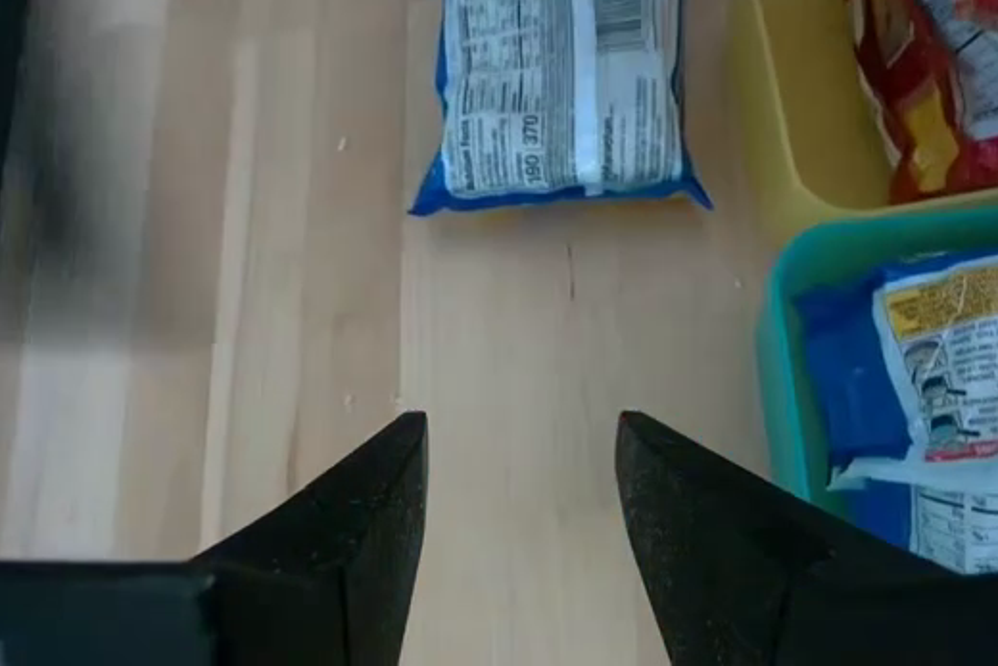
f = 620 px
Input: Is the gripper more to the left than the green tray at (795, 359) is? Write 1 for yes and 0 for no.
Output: 1
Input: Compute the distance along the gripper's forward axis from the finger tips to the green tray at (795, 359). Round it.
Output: 0.08 m from the fingertips.
